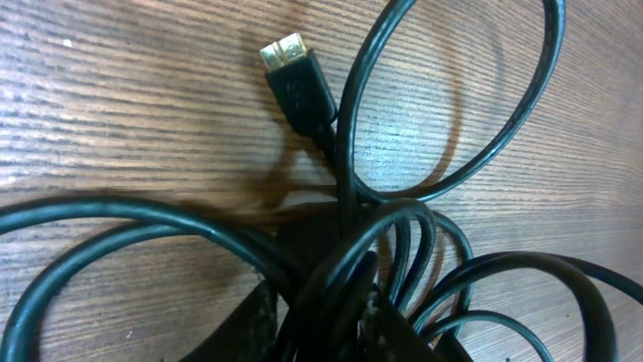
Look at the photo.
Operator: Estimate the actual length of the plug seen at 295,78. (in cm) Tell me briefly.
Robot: The length of the plug seen at 295,78 is about 2.7 centimetres.
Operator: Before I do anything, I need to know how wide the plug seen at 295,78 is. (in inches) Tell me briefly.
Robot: Edge to edge, the plug seen at 295,78 spans 0.6 inches.
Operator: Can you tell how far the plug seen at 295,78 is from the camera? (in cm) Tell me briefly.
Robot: From where the picture was taken, the plug seen at 295,78 is about 9.1 centimetres away.
